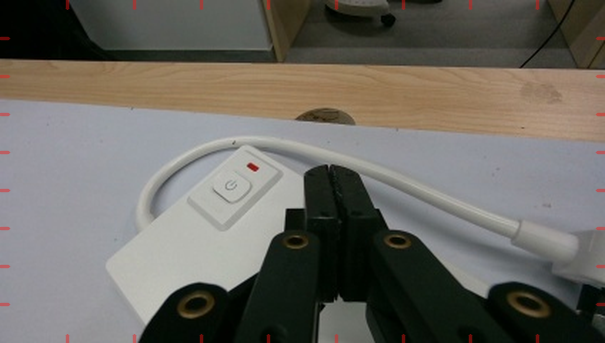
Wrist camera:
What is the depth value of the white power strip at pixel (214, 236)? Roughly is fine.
Its depth is about 13 centimetres.
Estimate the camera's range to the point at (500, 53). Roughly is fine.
It's 126 centimetres away.
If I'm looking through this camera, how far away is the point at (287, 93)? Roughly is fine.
26 centimetres, roughly.
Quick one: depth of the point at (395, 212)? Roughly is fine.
15 centimetres.
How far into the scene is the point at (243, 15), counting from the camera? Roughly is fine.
Maybe 127 centimetres.
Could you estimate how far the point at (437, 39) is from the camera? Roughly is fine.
Around 139 centimetres.
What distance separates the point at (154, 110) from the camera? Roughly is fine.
The depth is 24 centimetres.
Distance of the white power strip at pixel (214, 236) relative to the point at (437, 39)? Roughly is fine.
About 154 centimetres, straight-line.
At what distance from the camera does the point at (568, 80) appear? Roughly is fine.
I'd estimate 22 centimetres.
